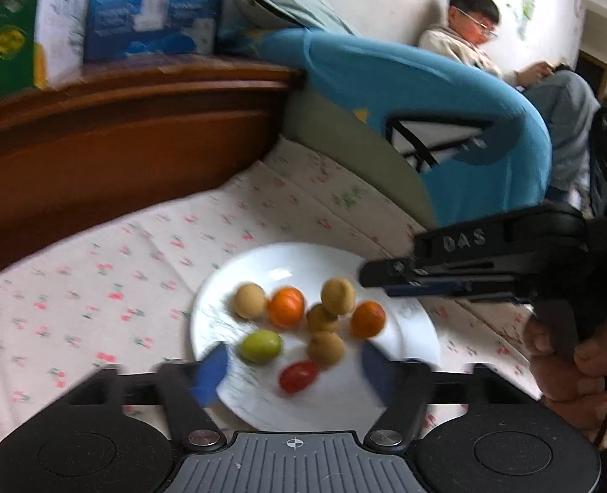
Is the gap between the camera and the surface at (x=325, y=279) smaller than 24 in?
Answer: Yes.
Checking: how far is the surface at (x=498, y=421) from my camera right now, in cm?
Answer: 5.6 cm.
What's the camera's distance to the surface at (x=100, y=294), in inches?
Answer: 8.9 in.
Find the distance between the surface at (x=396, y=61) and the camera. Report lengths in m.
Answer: 0.252 m.
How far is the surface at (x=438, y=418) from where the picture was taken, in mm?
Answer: 194 mm.
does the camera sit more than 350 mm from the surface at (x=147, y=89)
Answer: No.
